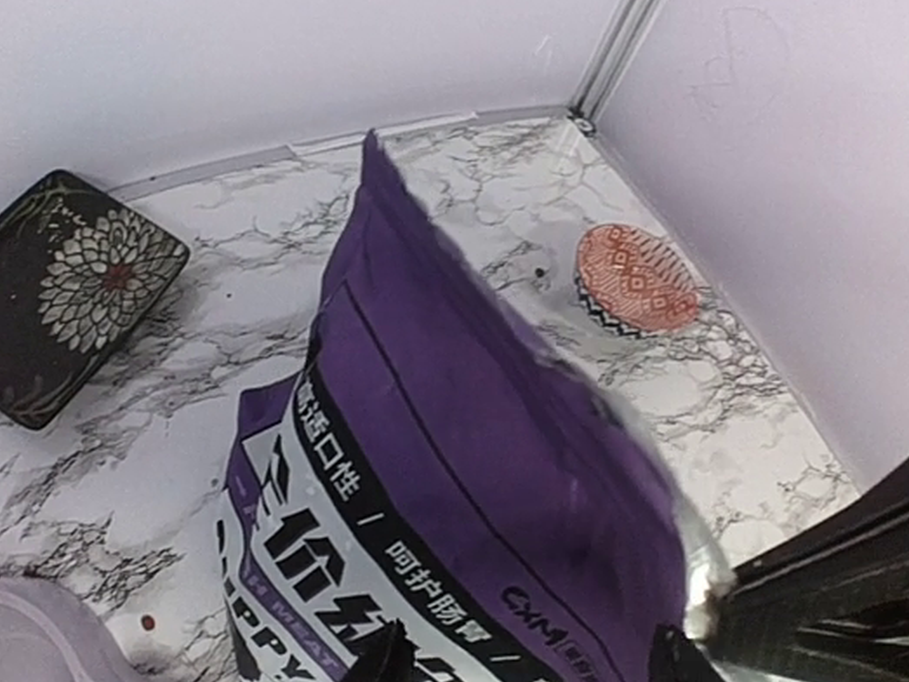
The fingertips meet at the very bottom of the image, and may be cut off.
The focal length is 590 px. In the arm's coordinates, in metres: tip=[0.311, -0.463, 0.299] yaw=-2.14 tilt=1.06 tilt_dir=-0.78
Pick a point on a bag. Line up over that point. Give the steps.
Bag: pixel (464, 446)
Spot straight below the gripper: (458, 669)
Error right in the image ≈ -0.009 m
Error up in the image ≈ 0.048 m
Image right, in the arm's axes = (cos(yaw), sin(yaw)) = (cos(-2.14), sin(-2.14)) = (-0.539, -0.842)
Image up, in the arm's axes = (-sin(yaw), cos(yaw)) = (0.842, -0.539)
Move = error right * image right + error up * image up = -0.009 * (-0.539, -0.842) + 0.048 * (0.842, -0.539) = (0.045, -0.018) m
Target = tip + move = (0.311, -0.463) + (0.045, -0.018) = (0.356, -0.481) m
Length of the move = sqrt(0.045^2 + (-0.018)^2) = 0.048 m
Lined up already (within 0.02 m)? 0.048 >= 0.02, so no
